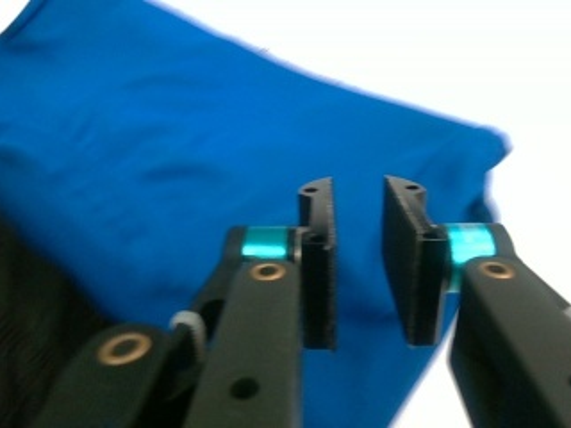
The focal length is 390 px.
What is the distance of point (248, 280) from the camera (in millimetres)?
72

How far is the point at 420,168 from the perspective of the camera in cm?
21.7

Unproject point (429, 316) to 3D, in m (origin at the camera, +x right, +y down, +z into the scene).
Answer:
(0.033, 0.024, 0.087)

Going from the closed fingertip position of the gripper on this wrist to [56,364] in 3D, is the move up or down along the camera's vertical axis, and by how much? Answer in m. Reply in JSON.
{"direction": "down", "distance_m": 0.110}

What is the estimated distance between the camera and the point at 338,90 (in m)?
0.254

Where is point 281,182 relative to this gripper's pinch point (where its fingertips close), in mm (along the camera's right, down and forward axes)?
(-21, -26, 113)

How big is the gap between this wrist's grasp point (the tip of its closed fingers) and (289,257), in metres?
0.030

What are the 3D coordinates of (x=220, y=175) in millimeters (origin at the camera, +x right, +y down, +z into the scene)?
(-38, -23, 234)

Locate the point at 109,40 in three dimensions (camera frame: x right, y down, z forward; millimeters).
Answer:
(-127, -127, 293)

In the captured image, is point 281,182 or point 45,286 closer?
point 281,182

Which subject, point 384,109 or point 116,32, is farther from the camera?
point 116,32

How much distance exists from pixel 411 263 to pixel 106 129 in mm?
224

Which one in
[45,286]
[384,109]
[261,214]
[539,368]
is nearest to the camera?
[539,368]

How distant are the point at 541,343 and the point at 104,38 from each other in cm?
32.9

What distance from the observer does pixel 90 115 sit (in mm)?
255

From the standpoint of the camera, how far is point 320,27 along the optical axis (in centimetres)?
30.3

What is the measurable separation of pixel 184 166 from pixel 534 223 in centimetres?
20.1

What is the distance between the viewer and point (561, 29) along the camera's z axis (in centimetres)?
29.2

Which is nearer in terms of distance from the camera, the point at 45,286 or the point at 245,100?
the point at 245,100

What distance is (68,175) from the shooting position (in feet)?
0.765

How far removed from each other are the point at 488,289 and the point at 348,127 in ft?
0.606

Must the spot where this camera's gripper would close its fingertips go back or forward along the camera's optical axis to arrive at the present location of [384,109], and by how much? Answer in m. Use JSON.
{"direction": "forward", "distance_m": 0.131}

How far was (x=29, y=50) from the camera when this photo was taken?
295mm

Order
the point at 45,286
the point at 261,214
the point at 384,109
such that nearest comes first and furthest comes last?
1. the point at 261,214
2. the point at 384,109
3. the point at 45,286

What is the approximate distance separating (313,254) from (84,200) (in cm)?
18.6

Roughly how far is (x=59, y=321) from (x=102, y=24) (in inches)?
9.51

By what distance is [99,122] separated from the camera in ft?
0.827
